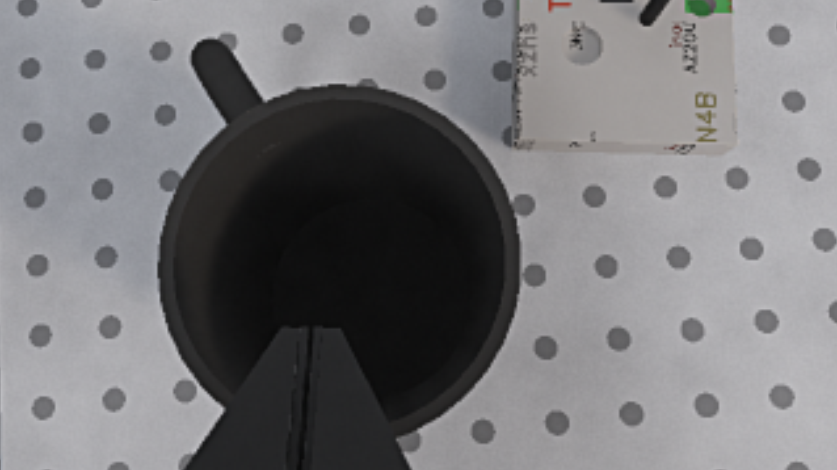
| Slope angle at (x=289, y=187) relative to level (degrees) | 90 |
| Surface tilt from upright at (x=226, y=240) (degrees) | 0 |
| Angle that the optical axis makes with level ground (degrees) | 82 |
